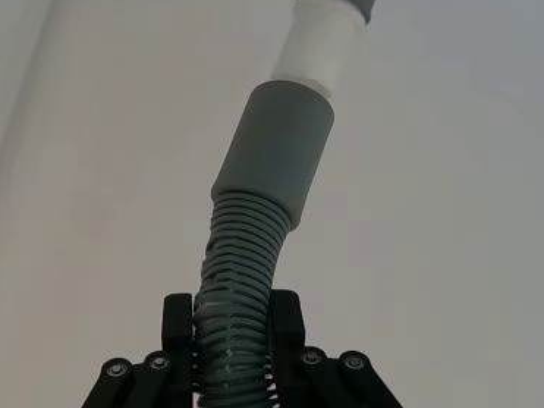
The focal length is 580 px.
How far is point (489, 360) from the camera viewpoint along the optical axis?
458 mm

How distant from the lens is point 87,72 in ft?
1.404

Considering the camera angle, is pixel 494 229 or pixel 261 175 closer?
pixel 261 175

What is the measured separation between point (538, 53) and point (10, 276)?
1.418ft

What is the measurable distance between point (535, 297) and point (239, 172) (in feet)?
1.211

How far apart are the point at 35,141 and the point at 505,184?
1.172 feet

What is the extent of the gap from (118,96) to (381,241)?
0.230 meters

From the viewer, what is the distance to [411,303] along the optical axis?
458mm

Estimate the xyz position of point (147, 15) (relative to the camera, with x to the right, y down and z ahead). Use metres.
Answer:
(-0.096, -0.144, 0.443)

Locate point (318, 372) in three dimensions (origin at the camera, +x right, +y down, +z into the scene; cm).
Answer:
(1.2, 4.3, 14.5)

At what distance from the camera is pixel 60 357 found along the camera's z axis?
0.399 meters

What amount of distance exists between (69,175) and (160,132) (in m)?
0.075

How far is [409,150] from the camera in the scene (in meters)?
0.456

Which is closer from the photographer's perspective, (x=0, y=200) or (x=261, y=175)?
(x=261, y=175)

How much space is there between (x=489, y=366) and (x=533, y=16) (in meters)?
0.269

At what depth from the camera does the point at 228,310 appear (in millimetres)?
157

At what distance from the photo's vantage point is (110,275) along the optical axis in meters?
0.410

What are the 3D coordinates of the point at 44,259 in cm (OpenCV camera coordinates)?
(-16.7, 4.0, 40.6)

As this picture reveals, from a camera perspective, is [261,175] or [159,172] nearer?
[261,175]

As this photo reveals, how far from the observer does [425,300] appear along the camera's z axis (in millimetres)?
459

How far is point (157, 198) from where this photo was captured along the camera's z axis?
1.382 ft
